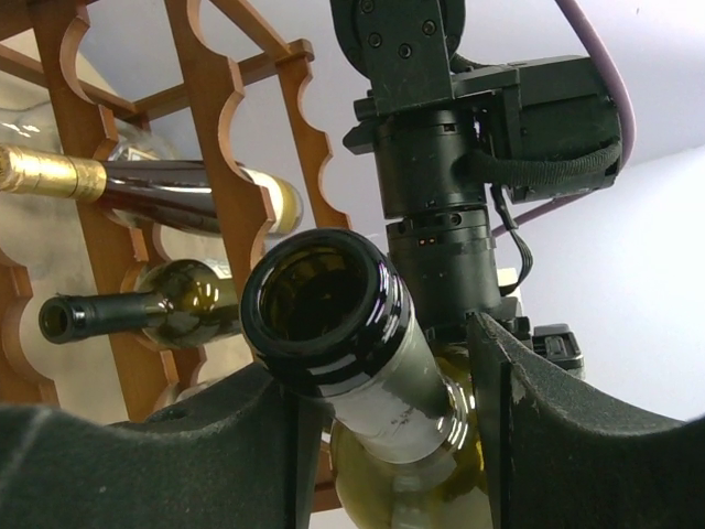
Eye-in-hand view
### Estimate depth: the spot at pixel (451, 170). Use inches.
9.3 inches.

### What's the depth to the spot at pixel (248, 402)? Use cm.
8.1 centimeters.

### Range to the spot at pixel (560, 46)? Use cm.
64.6 centimeters.

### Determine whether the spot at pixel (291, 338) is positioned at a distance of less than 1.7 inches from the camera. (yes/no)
No.

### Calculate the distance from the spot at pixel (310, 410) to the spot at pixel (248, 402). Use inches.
1.4 inches.

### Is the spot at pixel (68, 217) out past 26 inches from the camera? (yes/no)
No.

